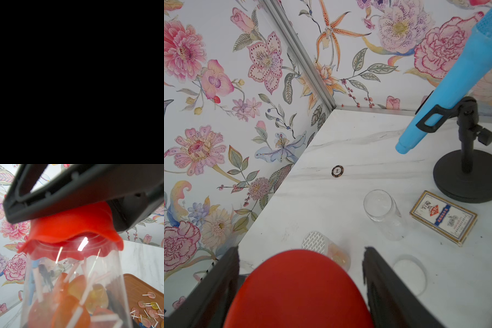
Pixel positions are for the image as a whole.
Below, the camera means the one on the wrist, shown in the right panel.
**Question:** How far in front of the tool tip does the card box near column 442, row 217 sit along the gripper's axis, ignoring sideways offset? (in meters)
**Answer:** 0.203 meters

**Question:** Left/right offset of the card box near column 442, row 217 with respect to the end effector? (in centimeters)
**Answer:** right by 26.7 centimeters

